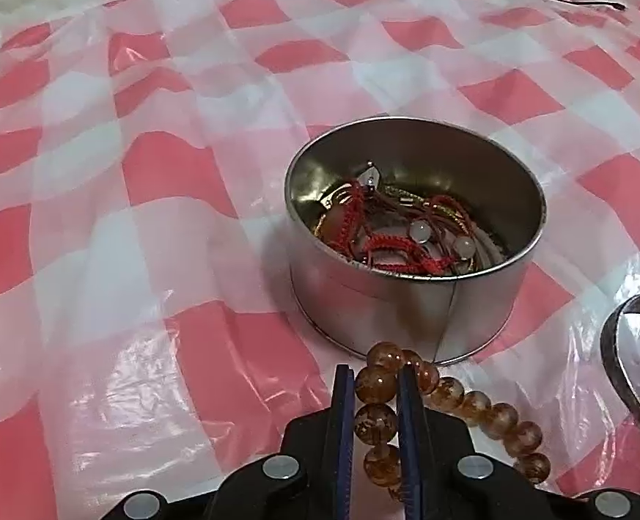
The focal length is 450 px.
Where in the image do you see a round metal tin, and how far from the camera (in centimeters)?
(416, 243), 19.4 centimeters

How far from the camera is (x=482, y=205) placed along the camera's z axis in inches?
7.73

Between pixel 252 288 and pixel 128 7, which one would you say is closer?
pixel 252 288

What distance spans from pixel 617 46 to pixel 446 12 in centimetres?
17.1

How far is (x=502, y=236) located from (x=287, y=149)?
121 mm

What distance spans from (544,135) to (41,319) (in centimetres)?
27.7

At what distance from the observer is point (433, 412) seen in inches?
3.88

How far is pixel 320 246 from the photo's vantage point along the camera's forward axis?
13.9cm

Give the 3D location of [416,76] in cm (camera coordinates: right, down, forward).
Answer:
(6.5, -12.8, 29.1)

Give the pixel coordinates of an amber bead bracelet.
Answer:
[447,391]

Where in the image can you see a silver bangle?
[636,383]

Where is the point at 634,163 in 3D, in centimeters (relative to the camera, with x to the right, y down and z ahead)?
(18.6, -5.9, 21.8)

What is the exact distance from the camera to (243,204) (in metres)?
0.215

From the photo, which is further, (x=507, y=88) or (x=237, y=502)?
(x=507, y=88)

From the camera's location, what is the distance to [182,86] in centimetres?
27.4

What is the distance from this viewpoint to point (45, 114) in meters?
0.272

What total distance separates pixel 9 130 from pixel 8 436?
0.233 meters

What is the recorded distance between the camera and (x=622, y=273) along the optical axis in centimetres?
17.8

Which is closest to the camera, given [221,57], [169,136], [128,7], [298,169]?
[298,169]

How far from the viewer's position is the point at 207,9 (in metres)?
0.369
